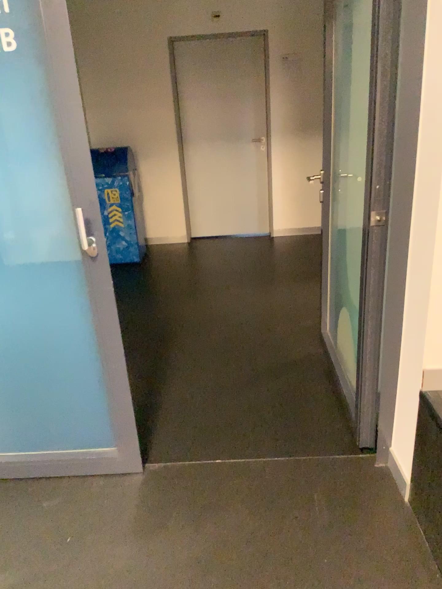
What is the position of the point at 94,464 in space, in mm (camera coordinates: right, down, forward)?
(-516, 726, 2018)

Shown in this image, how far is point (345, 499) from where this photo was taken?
1838 mm

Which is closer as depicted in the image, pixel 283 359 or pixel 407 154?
pixel 407 154

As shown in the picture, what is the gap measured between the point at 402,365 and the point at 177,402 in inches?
48.6

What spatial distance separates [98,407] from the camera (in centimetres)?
200

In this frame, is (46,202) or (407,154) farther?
(46,202)

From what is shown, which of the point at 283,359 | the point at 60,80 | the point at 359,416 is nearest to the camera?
the point at 60,80

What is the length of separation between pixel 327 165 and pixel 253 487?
62.2 inches

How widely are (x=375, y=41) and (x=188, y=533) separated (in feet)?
5.76

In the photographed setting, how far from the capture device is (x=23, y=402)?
2004 mm

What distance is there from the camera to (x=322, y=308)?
2912 millimetres

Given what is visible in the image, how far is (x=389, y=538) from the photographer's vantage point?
1.67 meters

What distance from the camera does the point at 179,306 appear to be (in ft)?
12.4

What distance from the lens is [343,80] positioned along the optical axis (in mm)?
2416

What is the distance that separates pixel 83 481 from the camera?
202 centimetres

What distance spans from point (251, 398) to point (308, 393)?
300mm

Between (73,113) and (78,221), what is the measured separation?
1.13ft

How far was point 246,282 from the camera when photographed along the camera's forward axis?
414 cm

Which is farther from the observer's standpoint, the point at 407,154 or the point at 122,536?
the point at 122,536

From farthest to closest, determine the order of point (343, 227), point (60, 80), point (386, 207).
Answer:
point (343, 227)
point (386, 207)
point (60, 80)

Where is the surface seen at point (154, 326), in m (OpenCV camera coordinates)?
(-0.46, 0.27, 3.46)

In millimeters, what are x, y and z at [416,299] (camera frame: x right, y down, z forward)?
(670, 38, 1674)

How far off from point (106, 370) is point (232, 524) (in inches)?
28.6
